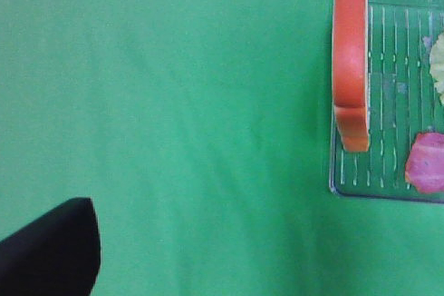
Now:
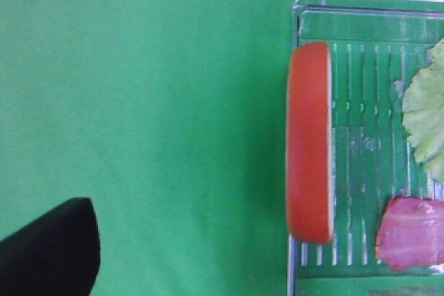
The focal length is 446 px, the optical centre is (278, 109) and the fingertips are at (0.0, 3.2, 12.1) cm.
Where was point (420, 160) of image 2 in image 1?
out of view
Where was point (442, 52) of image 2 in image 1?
out of view
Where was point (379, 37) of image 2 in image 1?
[409, 2]
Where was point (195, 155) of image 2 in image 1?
[252, 87]
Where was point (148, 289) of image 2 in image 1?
[211, 189]
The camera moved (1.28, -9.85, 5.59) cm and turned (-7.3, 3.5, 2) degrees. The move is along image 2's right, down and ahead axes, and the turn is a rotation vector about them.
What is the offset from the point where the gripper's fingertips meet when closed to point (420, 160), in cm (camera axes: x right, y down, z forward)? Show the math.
Same point in image 1: out of view, so can't triangulate
Depth ≈ 33.4 cm
Right of the camera = (x - centre x) · depth / focal length = (420 - 278) · 33.4 / 446 = 10.6 cm
Down from the camera = (y - centre y) · depth / focal length = (160 - 109) · 33.4 / 446 = 3.8 cm
From the fingertips = (right, down, depth) - fingertips = (10.6, 3.8, 33.4) - (0.0, 3.2, 12.1) = (10.6, 0.6, 21.3) cm
Between the fingers? no
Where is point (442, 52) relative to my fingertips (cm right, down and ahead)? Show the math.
Same point in image 1: out of view, so can't triangulate
Depth ≈ 33.2 cm
Right of the camera = (x - centre x) · depth / focal length = (442 - 278) · 33.2 / 446 = 12.2 cm
Down from the camera = (y - centre y) · depth / focal length = (52 - 109) · 33.2 / 446 = -4.2 cm
From the fingertips = (right, down, depth) - fingertips = (12.2, -4.2, 33.2) - (0.0, 3.2, 12.1) = (12.2, -7.4, 21.1) cm
Between the fingers? no
